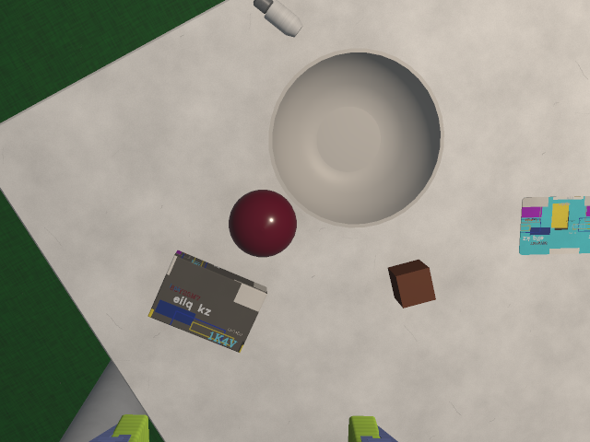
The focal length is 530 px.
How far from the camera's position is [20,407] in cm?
124.8

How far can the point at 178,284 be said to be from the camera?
0.456 m

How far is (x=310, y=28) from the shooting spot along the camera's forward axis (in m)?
0.449

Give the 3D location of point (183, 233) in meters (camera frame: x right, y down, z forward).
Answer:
(-0.098, 0.011, 0.471)

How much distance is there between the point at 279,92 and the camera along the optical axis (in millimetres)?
456

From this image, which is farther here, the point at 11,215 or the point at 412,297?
the point at 11,215

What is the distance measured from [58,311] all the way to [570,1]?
3.785 ft

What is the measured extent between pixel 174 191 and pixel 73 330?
2.973ft

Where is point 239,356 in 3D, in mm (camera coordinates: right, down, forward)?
(-52, 126, 494)

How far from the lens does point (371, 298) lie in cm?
49.4

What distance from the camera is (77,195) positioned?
0.459 m

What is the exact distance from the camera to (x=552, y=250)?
0.498 metres

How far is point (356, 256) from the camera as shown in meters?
0.486

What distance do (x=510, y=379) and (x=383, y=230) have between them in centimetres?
19.7

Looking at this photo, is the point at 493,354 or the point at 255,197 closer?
the point at 255,197

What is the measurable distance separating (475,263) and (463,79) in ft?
0.548

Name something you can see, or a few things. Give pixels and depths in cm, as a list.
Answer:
- card (555, 226): 49.4 cm
- box (207, 301): 46.0 cm
- ball (262, 223): 41.7 cm
- bowl (356, 137): 46.4 cm
- block (411, 284): 46.2 cm
- plug (279, 17): 43.0 cm

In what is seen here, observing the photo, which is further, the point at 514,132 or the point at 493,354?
the point at 493,354
